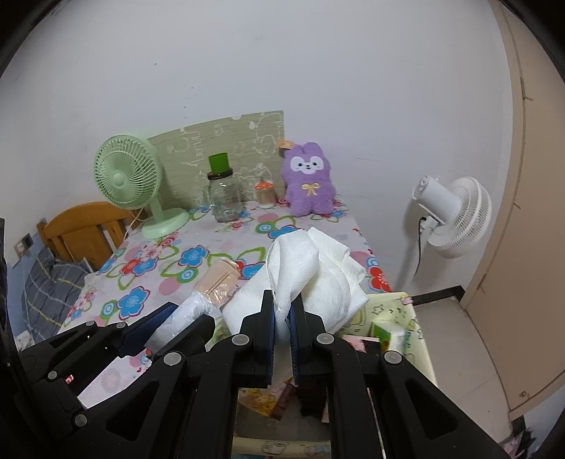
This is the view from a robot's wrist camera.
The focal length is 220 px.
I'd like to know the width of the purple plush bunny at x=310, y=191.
Side to side, the width of the purple plush bunny at x=310, y=191 is about 4.8 in.
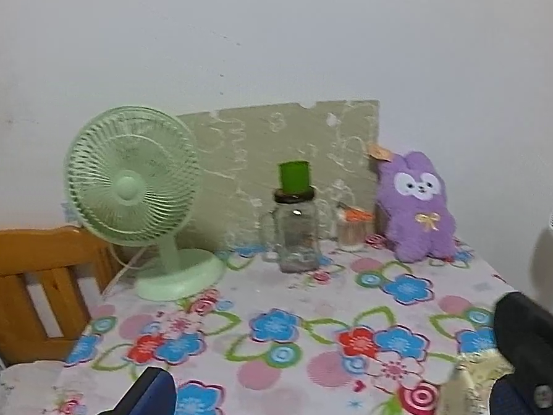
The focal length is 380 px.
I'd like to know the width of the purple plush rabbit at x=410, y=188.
Side to side, the width of the purple plush rabbit at x=410, y=188 is about 4.7 in.
